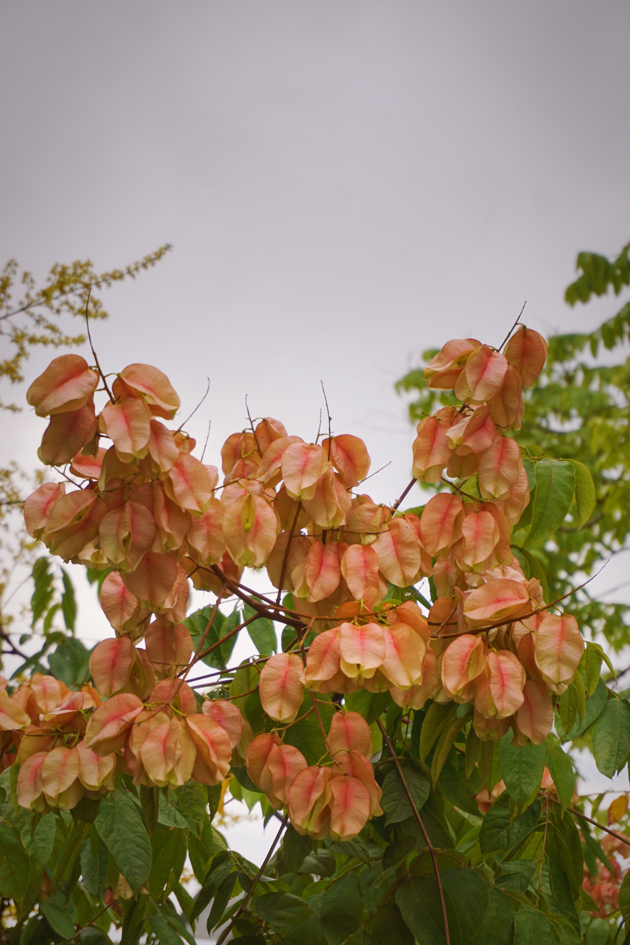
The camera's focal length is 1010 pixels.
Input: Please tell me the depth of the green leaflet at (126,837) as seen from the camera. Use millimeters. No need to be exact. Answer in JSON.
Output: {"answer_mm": 671}
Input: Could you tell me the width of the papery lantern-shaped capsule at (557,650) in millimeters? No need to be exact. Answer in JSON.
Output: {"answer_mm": 29}
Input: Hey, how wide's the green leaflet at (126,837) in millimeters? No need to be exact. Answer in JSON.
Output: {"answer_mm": 28}
